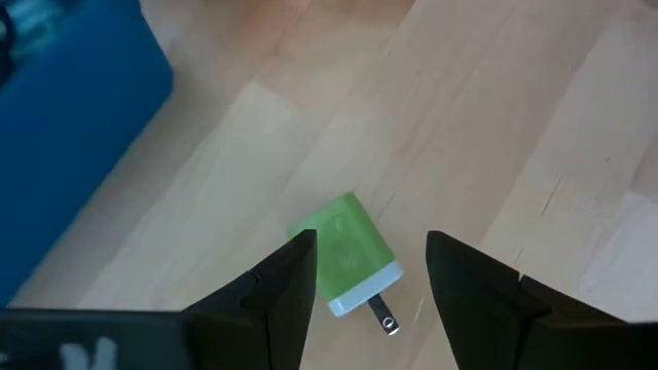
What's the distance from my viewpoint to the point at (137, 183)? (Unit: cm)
That's 16.2cm.
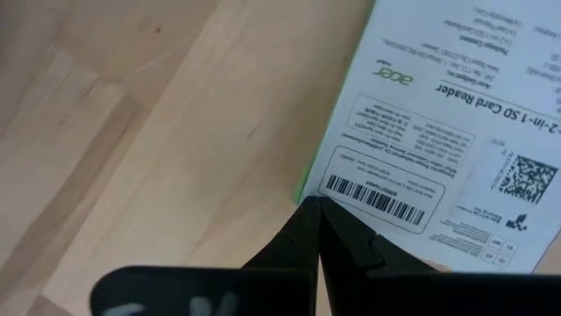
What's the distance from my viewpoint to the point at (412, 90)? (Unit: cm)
That's 9.6cm.
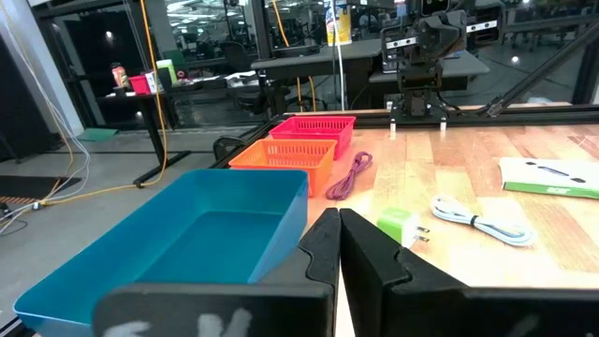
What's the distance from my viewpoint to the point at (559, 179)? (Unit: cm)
That's 39.9cm.
